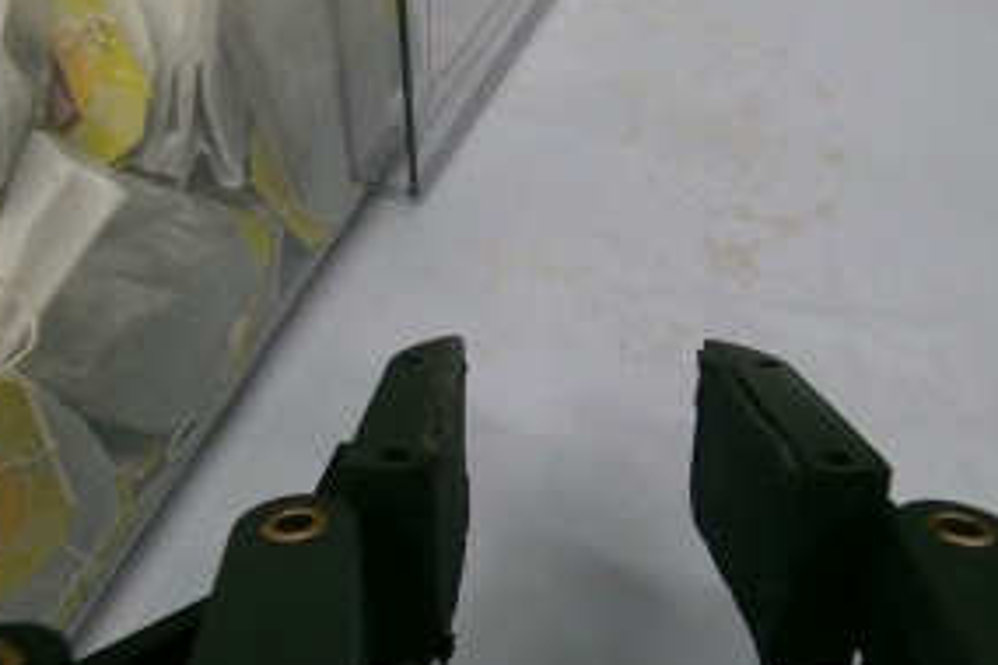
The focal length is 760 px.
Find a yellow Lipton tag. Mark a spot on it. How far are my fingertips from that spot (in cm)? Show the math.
Where the fingertips would meet: at (580, 422), depth ≈ 11.2 cm
Yellow Lipton tag: at (96, 89), depth ≈ 10.3 cm
Ahead = object depth - fingertip depth = 10.3 - 11.2 = -0.9 cm
Right of the fingertips ≈ -6.6 cm
Down from the fingertips ≈ -4.6 cm
Total distance = √(ahead² + right² + down²) = √((-0.9)² + (-6.6)² + (-4.6)²) = 8.1 cm
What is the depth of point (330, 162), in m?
0.149
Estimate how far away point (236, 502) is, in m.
0.127
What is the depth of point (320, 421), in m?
0.138
